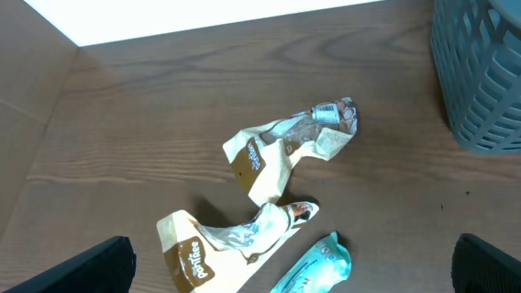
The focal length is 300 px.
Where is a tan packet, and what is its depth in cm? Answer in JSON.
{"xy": [267, 148], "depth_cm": 42.7}
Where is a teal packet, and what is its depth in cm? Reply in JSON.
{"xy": [322, 268], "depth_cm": 35.6}
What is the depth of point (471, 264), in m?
0.082
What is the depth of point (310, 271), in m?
0.357
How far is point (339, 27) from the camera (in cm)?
55.4
